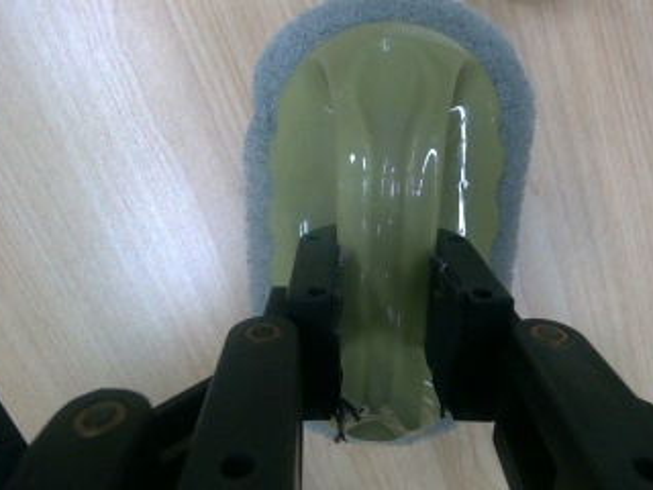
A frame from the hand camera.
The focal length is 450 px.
> please estimate depth for the yellow-green plastic scrubber near (384, 123)
9.1cm.
> depth of pixel (72, 92)
17.2cm.
> How far from the camera would you say pixel (368, 450) is?
22.1cm.
> What's the depth of pixel (411, 31) in this frame?
9.3cm.
> How far does the camera sit from pixel (39, 60)?
16.9cm.
> Is it more than 30cm from the camera to pixel (643, 323)?
No.
